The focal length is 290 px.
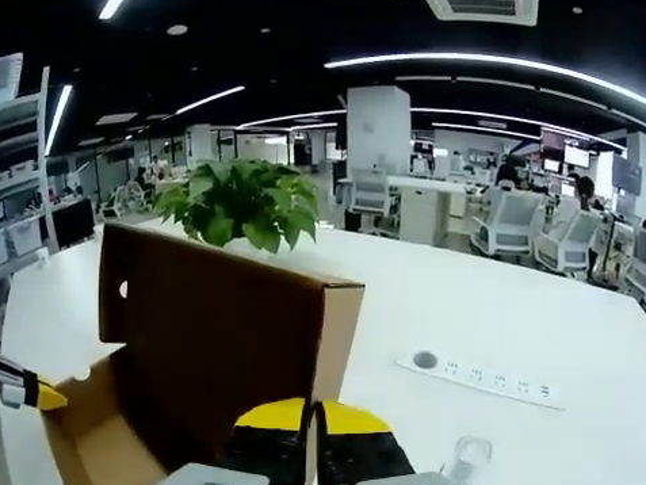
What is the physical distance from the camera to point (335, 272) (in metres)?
0.734

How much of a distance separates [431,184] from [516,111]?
3961mm

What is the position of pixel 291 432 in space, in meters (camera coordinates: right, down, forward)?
(-0.010, 0.060, 0.075)

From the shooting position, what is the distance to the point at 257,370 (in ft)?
0.547

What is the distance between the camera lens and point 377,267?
0.764 metres

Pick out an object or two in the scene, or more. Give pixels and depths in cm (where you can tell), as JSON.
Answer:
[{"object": "clear cup", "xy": [470, 461]}, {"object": "power strip", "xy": [484, 380], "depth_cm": 34.0}]

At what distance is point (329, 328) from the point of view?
11.2cm

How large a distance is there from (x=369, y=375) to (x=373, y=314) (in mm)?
171

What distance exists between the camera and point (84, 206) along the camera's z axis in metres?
1.909

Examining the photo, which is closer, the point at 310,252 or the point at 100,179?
the point at 310,252

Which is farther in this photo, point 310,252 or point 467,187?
point 467,187

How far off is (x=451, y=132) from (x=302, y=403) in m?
6.432

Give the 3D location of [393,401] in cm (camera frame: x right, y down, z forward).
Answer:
(9.4, 20.5, 32.3)

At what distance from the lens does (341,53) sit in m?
3.530

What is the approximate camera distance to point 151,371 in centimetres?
25.1

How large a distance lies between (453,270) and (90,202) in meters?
2.829

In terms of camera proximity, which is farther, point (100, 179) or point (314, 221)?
point (100, 179)

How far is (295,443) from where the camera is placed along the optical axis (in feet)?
0.227
